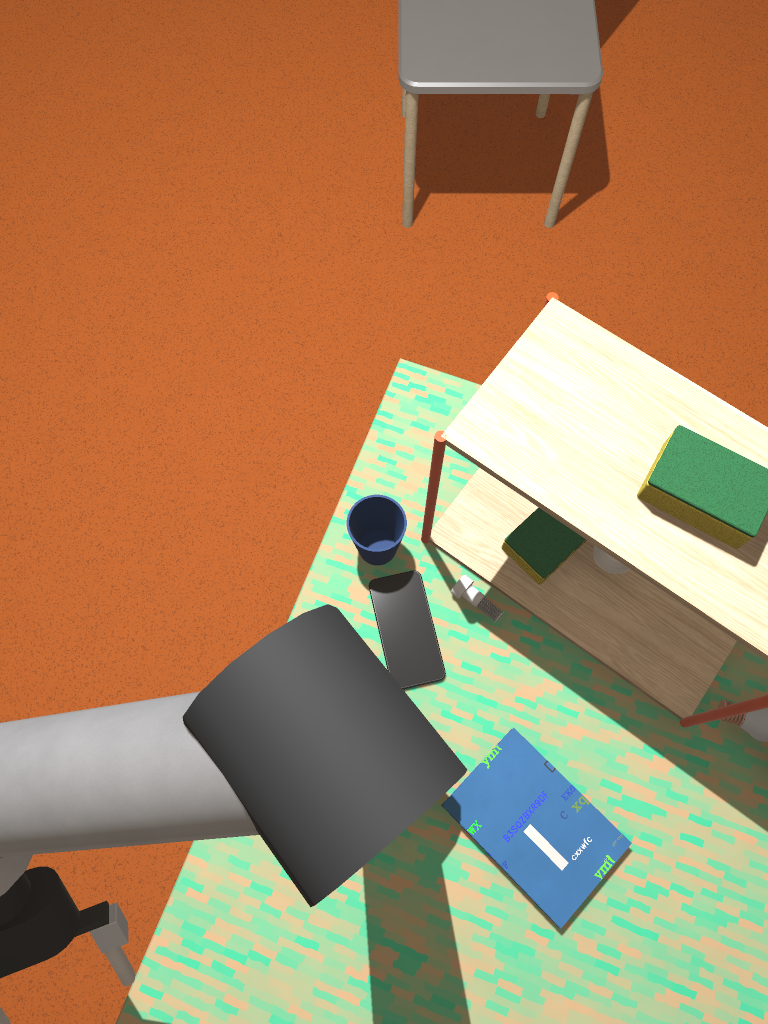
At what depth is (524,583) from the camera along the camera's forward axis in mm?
1050

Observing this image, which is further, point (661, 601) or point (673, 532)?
point (661, 601)

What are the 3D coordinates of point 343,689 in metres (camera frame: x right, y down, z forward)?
(-0.020, 0.089, 0.400)

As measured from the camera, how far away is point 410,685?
1.01 m

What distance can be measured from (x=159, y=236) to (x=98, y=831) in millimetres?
1965

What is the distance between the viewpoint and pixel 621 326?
202.8 cm

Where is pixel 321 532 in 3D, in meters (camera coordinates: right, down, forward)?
(-0.144, 0.047, 1.843)

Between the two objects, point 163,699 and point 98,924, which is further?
point 98,924

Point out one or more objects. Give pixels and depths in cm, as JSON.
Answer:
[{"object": "sponge", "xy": [708, 487], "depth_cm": 71.3}]

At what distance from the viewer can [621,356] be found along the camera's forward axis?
805 mm

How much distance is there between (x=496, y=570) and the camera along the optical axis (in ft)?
3.46

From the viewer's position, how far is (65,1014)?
151.6cm

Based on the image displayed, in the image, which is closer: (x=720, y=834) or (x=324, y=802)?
(x=324, y=802)

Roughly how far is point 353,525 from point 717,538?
0.45 meters

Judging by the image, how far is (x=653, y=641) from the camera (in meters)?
1.02

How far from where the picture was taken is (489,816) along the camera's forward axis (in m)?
0.95

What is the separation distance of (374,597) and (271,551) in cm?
81.8

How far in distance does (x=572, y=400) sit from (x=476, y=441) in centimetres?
10.6
